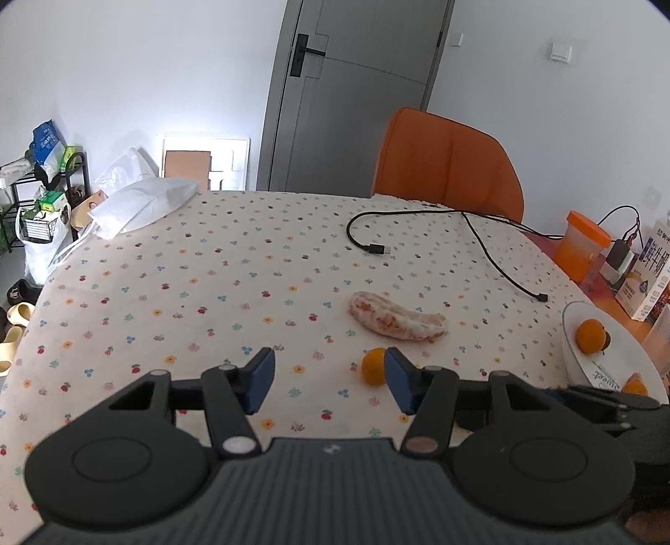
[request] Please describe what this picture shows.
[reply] A black gripper faces a table with a patterned cover, on which lie a sausage-shaped item, small orange fruits, a white dish, black cables and a white plastic bag, with a chair and a grey door beyond.
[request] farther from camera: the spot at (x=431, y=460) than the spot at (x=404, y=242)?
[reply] No.
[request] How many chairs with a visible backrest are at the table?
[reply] One chair.
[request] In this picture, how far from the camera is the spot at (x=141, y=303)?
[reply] 21.1 centimetres.
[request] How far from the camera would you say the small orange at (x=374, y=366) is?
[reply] 19.6 centimetres.
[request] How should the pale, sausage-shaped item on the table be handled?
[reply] It should be grasped gently around its middle, as squeezing it hard could deform it.
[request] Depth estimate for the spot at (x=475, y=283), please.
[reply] 33.7 centimetres.
